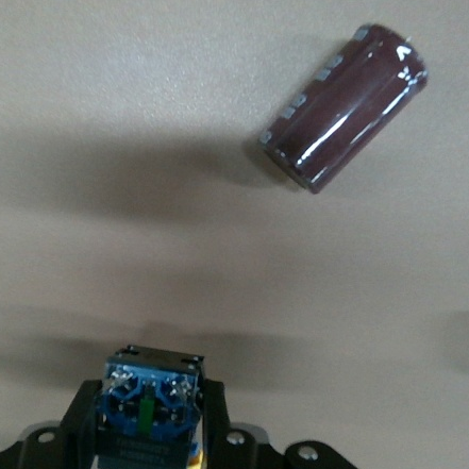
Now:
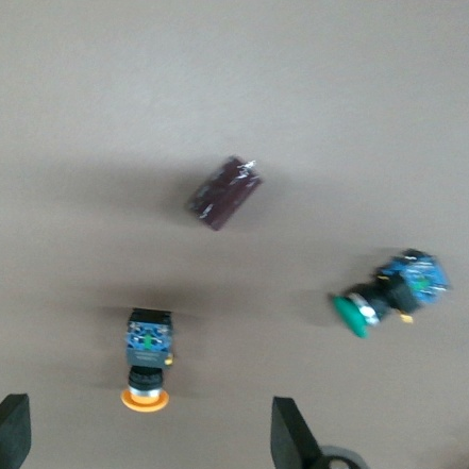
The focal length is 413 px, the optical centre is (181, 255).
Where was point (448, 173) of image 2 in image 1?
out of view
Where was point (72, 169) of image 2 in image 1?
[20, 63]
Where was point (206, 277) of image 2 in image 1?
[279, 285]
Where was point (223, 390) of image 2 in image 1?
out of view
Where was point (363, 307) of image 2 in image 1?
out of view
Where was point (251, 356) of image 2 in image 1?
[348, 426]
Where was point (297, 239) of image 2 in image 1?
[462, 217]
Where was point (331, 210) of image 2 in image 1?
out of view
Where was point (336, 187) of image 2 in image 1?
out of view
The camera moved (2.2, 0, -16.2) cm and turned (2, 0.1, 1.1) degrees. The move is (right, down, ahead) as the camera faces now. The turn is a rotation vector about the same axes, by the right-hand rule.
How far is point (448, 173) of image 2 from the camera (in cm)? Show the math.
Same point in image 1: out of view, so can't triangulate
Depth by eye ≈ 31.3 cm
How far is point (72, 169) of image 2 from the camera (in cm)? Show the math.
Same point in image 1: (20, 63)
Lens distortion: small
Without the rotation = (20, 63) rotated by (-2, -0.1, -1.1) degrees = (18, 83)
Disparity in y = 83 - 169 = -86 px
Pixels from centre = 83 - 255 = -172 px
Depth = (focal length × move down - pixels from centre × move ahead) / disparity = (413 × 0 - (-172) × (-16.2)) / (-86) = (0 - 2786.4) / (-86) = -2786.4 / (-86) = 32.4 cm
